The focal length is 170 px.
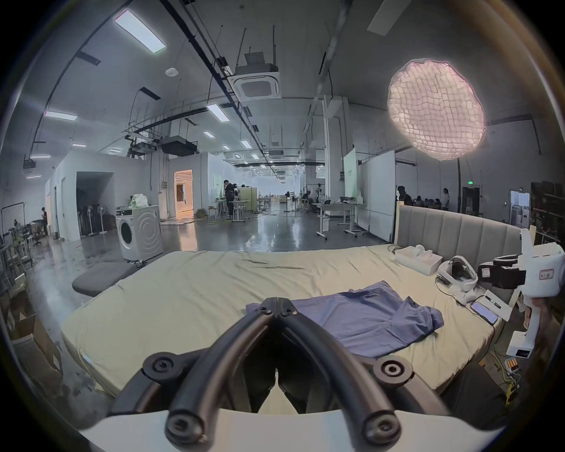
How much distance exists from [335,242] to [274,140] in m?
6.534

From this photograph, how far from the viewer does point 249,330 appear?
0.234 feet

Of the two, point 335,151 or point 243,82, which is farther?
point 335,151

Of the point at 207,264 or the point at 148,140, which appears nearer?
the point at 207,264

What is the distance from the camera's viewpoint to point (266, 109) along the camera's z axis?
614.2 cm

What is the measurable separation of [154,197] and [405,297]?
8.254 m

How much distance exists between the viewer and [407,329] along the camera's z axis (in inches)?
14.78

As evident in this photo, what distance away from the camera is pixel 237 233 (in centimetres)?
410.9

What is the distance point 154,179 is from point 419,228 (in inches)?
330.22

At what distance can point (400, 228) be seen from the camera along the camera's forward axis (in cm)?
120.8

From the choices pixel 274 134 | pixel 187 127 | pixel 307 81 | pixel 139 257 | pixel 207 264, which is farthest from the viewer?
pixel 274 134

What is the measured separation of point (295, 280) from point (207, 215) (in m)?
6.655

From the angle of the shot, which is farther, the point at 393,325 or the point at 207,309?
the point at 207,309

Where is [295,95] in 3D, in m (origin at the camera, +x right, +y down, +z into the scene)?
(0.498, -5.100, 5.190)

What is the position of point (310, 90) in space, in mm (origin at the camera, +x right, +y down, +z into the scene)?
(1033, -5010, 4762)

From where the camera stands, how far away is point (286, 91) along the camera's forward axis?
4.947 metres

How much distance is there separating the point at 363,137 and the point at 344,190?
2.924m

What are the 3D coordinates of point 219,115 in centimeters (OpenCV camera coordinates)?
(-182.7, -324.0, 395.5)

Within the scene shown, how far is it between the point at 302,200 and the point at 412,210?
246.65 inches

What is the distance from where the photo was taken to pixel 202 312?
1.702ft

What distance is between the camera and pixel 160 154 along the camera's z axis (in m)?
5.691

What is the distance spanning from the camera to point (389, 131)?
6020mm

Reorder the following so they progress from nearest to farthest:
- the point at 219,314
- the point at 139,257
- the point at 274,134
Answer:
the point at 219,314 → the point at 139,257 → the point at 274,134
